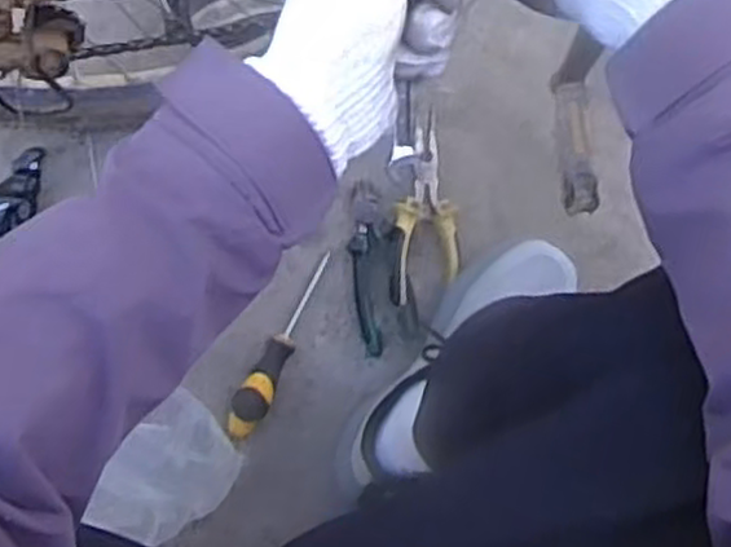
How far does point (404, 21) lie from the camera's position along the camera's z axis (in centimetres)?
45.9

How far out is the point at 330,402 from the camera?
943 millimetres

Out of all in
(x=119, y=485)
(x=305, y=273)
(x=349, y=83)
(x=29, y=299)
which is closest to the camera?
(x=29, y=299)

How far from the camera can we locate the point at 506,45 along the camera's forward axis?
3.115 feet

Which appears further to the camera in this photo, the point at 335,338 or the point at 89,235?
the point at 335,338

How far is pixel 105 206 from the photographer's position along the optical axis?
16.17 inches

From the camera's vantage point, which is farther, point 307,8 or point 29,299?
point 307,8

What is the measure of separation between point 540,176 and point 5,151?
0.537m

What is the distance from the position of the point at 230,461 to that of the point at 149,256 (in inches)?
21.16

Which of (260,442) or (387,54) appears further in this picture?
(260,442)

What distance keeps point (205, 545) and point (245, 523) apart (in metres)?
0.043

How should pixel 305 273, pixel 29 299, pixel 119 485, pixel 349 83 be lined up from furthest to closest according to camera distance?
pixel 305 273 > pixel 119 485 > pixel 349 83 > pixel 29 299

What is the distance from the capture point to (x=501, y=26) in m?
0.946

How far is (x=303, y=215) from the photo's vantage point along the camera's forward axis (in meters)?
0.456

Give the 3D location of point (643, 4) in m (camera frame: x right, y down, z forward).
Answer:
(0.123, -0.119, 0.426)

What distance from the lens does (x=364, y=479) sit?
0.867m

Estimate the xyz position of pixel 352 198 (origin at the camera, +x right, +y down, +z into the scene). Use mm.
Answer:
(-13, -74, 944)

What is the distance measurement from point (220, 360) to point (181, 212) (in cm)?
53.3

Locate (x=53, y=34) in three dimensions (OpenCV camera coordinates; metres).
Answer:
(-0.226, -0.173, 0.682)

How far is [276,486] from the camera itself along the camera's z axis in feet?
3.036

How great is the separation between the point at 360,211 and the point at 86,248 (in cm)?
55.3

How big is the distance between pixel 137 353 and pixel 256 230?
77 millimetres

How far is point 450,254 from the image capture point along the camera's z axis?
94.1 cm
